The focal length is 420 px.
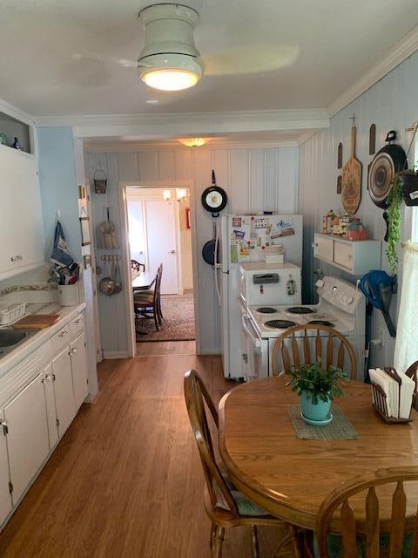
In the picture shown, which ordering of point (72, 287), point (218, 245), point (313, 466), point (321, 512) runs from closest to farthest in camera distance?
point (321, 512) → point (313, 466) → point (72, 287) → point (218, 245)

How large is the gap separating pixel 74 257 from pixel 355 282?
223 centimetres

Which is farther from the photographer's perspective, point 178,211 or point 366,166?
point 178,211

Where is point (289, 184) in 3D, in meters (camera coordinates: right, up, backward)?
(0.90, 1.05, -4.63)

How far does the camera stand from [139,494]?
2453 millimetres

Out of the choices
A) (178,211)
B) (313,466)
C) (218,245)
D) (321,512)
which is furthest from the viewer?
(178,211)

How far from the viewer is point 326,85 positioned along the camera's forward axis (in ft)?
8.56

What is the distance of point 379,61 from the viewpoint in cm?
221

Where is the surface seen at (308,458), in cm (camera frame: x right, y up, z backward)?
(35, -62, -145)

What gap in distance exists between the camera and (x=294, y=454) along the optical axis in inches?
58.0

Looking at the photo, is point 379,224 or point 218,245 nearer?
point 379,224

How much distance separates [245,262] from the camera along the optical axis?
3811 millimetres

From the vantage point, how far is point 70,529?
219 cm

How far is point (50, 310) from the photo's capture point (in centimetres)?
324

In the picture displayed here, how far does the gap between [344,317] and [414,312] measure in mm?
848

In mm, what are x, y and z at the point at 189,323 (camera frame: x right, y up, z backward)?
(-297, -666, -6305)

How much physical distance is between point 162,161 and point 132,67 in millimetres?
2418

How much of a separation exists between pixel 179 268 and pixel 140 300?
246cm

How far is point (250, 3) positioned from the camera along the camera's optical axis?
1.55 m

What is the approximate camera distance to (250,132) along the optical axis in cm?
334

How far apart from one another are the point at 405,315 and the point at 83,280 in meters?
2.51

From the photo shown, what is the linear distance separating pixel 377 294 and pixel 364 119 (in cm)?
113

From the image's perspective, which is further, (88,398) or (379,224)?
(88,398)
